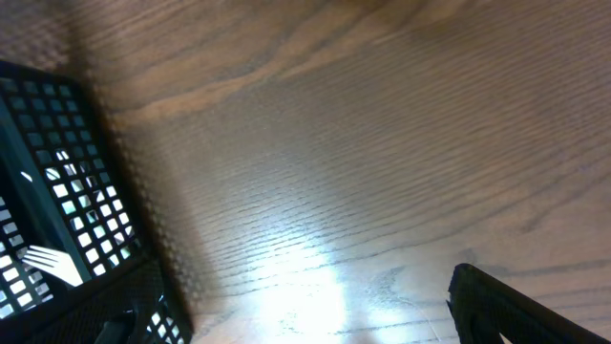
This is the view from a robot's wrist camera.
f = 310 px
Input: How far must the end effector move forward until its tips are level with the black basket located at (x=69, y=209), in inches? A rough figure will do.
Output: about 4 in
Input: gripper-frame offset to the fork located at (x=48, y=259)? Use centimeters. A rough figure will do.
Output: 23 cm to the left, then 11 cm down, then 14 cm forward
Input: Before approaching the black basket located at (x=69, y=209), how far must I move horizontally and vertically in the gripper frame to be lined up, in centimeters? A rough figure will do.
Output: 16 cm to the left, then 4 cm down
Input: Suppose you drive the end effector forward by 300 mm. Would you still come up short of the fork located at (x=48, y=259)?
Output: nope
